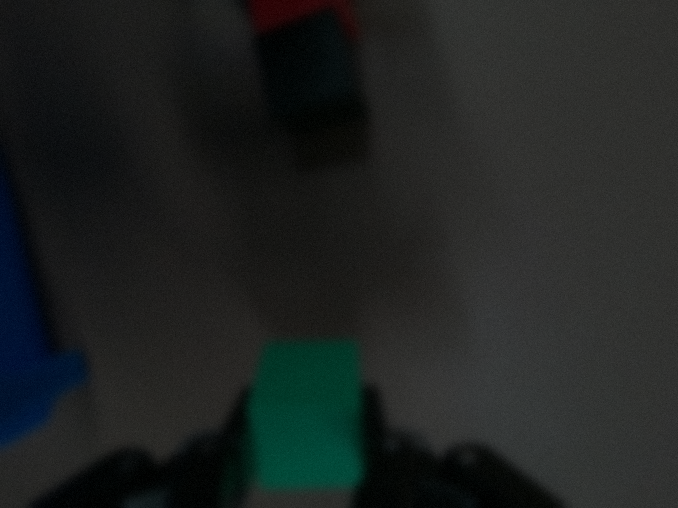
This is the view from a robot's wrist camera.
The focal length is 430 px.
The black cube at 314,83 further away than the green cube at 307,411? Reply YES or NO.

YES.

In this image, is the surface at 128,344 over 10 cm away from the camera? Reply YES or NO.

YES.

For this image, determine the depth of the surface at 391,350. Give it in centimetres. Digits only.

20.2

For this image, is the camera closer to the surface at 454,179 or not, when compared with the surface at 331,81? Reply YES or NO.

NO.

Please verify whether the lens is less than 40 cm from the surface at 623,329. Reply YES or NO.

YES.

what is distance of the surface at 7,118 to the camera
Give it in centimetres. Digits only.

23.0

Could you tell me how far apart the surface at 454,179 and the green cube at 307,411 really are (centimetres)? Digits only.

12.1

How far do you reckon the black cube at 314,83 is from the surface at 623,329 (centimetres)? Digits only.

16.7

